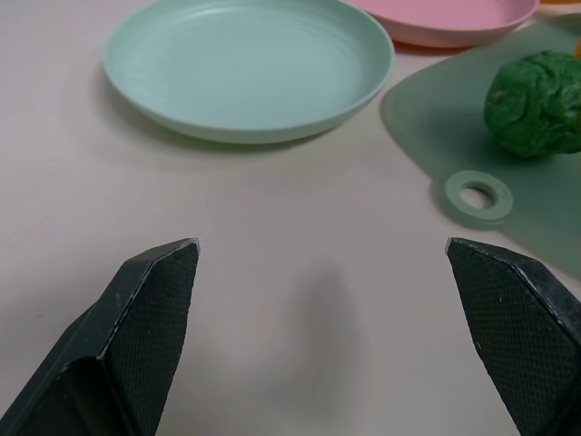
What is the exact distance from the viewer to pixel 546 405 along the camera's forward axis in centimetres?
6.4

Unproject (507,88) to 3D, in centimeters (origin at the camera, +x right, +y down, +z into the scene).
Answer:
(11.2, -6.8, 18.5)

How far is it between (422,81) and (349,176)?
113mm

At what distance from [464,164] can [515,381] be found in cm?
15.8

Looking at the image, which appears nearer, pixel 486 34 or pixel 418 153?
pixel 418 153

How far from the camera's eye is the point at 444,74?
264 millimetres

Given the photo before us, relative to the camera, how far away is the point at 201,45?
272 millimetres

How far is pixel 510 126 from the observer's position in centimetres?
18.6

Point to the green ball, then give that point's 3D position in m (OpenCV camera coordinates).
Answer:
(533,103), at (0.120, -0.058, 0.175)

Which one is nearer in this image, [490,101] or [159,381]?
[159,381]

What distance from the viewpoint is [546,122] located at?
0.576 ft

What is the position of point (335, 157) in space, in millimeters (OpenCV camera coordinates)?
(26, -37, 212)

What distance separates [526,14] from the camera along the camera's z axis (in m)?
0.300

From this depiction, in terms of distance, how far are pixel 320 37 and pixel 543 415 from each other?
28.8 centimetres

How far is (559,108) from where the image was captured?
17.1 cm

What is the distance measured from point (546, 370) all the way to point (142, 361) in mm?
74

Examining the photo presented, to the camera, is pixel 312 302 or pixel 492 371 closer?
pixel 492 371

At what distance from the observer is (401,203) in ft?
0.625
